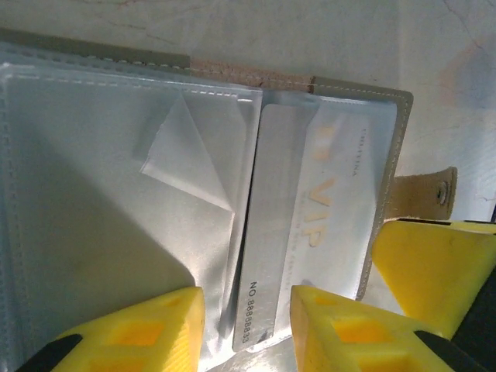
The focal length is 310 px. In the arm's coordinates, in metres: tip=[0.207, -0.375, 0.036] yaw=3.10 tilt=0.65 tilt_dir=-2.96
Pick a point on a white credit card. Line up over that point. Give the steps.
White credit card: pixel (322, 147)
Where the gripper would land: (233, 290)
Offset right in the picture: about 0.035 m
Offset up in the picture: about 0.043 m
Picture right, in the arm's axes = (cos(yaw), sin(yaw)) = (cos(3.10), sin(3.10)) = (-0.999, 0.042)
Picture up, in the arm's axes = (-sin(yaw), cos(yaw)) = (-0.042, -0.999)
Move = offset right * picture right + offset up * picture up = 0.035 * (-0.999, 0.042) + 0.043 * (-0.042, -0.999) = (-0.037, -0.041) m
Goal = tip + move = (0.207, -0.375) + (-0.037, -0.041) = (0.170, -0.416) m
Distance to move = sqrt((-0.037)^2 + (-0.041)^2) = 0.055 m
Lined up before moving (within 0.02 m)? 0.055 >= 0.02, so no
